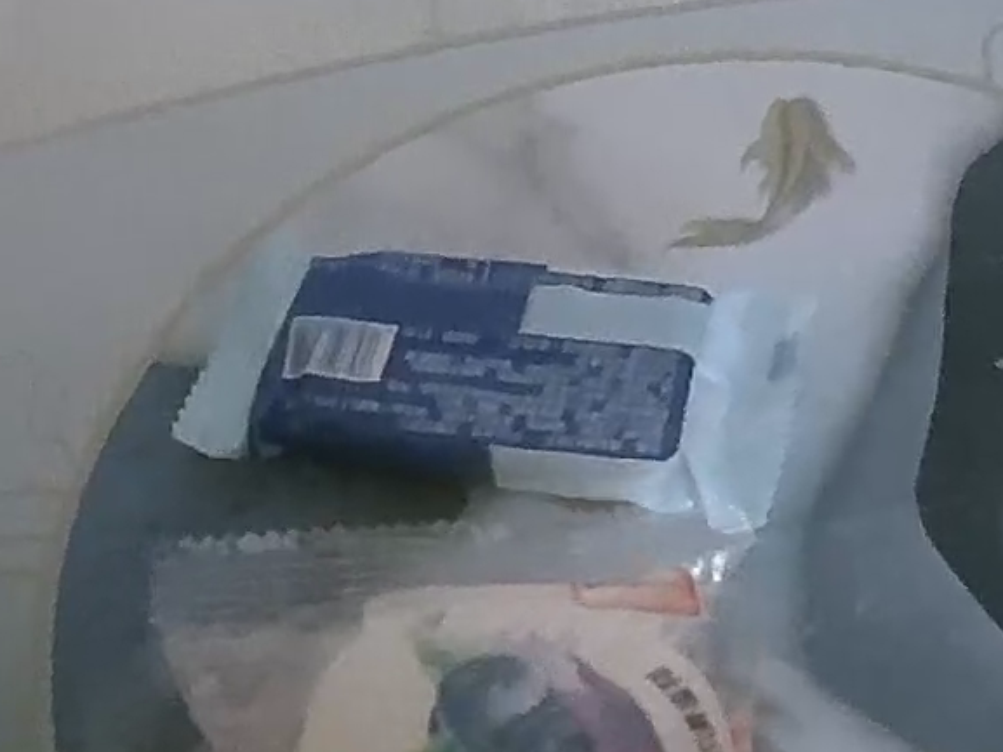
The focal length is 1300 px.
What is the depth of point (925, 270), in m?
0.232
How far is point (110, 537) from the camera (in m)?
0.220
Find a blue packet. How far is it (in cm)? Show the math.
Position in the image: (520, 374)
Edge pixels: (219, 336), (792, 419)
Apparent size = √((792 - 219)² + (419 - 336)²) = 579 px
True size ≈ 10.1 cm
Depth = focal length · true size / apparent size = 1300 · 10.1 / 579 = 22.7 cm
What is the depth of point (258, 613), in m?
0.149
